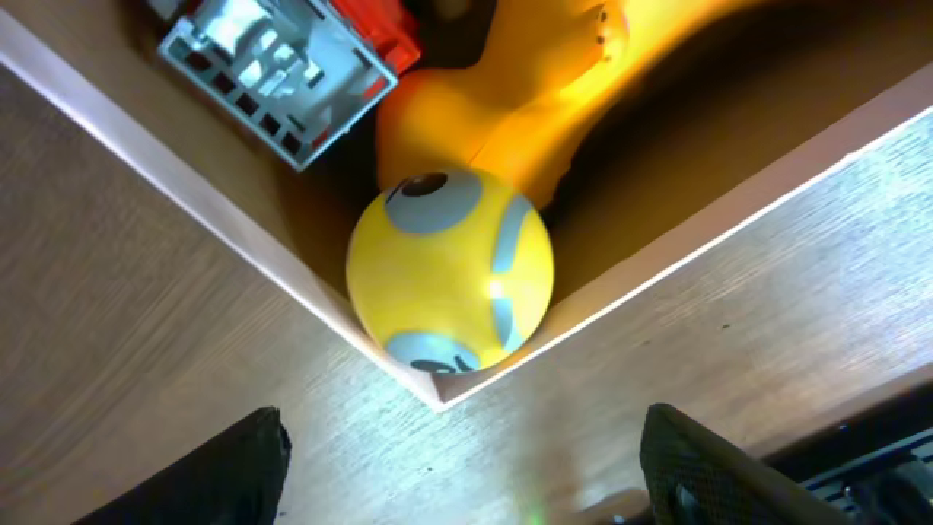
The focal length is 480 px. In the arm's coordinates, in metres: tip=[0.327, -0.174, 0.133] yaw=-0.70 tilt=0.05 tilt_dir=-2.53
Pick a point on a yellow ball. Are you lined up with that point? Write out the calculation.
Yellow ball: pixel (452, 257)
Where the gripper would land: (466, 345)
Error right in the image ≈ -0.004 m
Error up in the image ≈ 0.022 m
Image right, in the arm's axes = (cos(yaw), sin(yaw)) = (cos(-0.70), sin(-0.70)) = (0.765, -0.644)
Image up, in the arm's axes = (-sin(yaw), cos(yaw)) = (0.644, 0.765)
Move = error right × image right + error up × image up = -0.004 × (0.765, -0.644) + 0.022 × (0.644, 0.765) = (0.011, 0.019) m
Goal = tip + move = (0.327, -0.174) + (0.011, 0.019) = (0.338, -0.155) m
Length of the move = √(0.011² + 0.019²) = 0.022 m
Lined up (within 0.02 m)? 0.022 ≥ 0.02, so no
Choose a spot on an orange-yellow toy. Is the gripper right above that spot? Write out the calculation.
Orange-yellow toy: pixel (497, 117)
Where the gripper would land: (466, 345)
Error right in the image ≈ 0.007 m
Error up in the image ≈ 0.045 m
Image right, in the arm's axes = (cos(yaw), sin(yaw)) = (cos(-0.70), sin(-0.70)) = (0.765, -0.644)
Image up, in the arm's axes = (-sin(yaw), cos(yaw)) = (0.644, 0.765)
Move = error right × image right + error up × image up = 0.007 × (0.765, -0.644) + 0.045 × (0.644, 0.765) = (0.034, 0.030) m
Goal = tip + move = (0.327, -0.174) + (0.034, 0.030) = (0.361, -0.144) m
Length of the move = √(0.034² + 0.030²) = 0.045 m
Lined up (within 0.02 m)? 0.045 ≥ 0.02, so no
